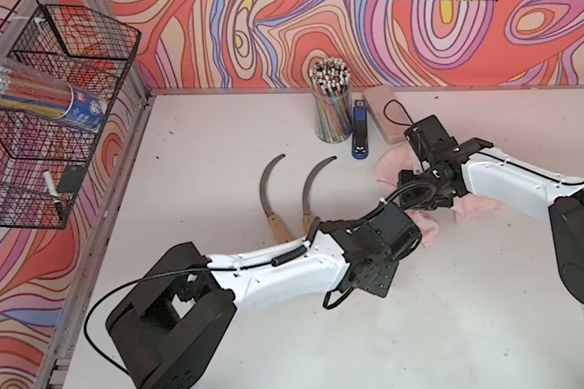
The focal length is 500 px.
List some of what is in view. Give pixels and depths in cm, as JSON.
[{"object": "blue cap pencil tube", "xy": [42, 93], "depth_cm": 70.6}, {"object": "blue stapler", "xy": [360, 110], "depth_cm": 115.2}, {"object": "cup of coloured pencils", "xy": [334, 120], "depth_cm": 107.6}]
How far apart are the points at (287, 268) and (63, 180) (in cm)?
42.1
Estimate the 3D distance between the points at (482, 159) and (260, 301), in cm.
35.6
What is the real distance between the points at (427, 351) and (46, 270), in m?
0.70
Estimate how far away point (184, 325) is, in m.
0.45
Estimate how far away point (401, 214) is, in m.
0.69
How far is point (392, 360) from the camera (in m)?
0.84
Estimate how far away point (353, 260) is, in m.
0.61
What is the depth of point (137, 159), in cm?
110.2
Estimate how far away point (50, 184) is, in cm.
74.0
